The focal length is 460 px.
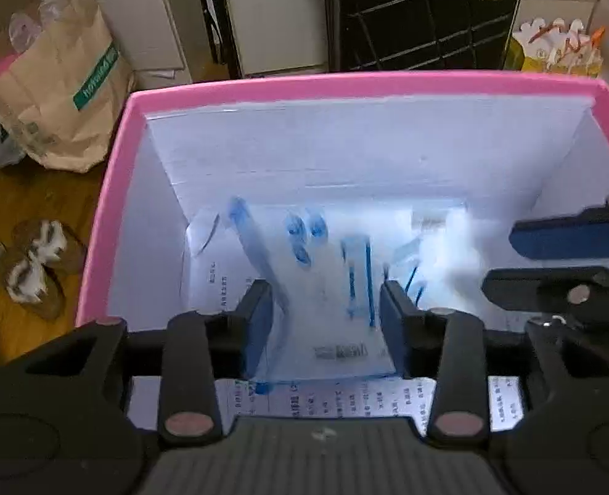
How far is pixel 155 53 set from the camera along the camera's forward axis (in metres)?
1.106

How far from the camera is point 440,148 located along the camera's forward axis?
20.0 cm

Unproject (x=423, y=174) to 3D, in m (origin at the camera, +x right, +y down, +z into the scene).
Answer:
(0.058, -0.035, 0.216)

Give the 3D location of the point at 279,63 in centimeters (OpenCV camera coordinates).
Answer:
(-6.3, -44.3, 105.2)

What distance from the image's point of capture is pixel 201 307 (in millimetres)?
239

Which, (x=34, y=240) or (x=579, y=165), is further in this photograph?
(x=34, y=240)

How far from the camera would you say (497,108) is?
0.582ft

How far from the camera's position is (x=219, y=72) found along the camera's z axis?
1.202 meters

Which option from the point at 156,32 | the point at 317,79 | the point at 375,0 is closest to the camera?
the point at 317,79

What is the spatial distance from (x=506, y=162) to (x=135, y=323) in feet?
0.599

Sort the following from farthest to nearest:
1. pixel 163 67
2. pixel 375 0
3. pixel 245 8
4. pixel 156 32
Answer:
pixel 163 67 → pixel 156 32 → pixel 245 8 → pixel 375 0

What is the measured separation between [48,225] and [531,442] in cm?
114.2

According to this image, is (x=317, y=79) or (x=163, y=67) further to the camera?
(x=163, y=67)

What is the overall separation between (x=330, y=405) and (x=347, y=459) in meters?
0.164

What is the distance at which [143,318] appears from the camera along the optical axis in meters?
0.173

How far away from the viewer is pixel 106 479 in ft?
0.161

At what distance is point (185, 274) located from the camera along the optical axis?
0.240m

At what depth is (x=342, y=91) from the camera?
6.73 inches

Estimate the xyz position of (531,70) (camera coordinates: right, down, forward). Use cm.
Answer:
(58.2, -43.7, 101.2)

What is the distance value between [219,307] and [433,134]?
137 millimetres

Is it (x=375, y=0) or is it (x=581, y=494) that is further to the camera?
(x=375, y=0)

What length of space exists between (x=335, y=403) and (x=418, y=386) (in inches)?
1.61

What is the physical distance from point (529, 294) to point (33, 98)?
900 millimetres
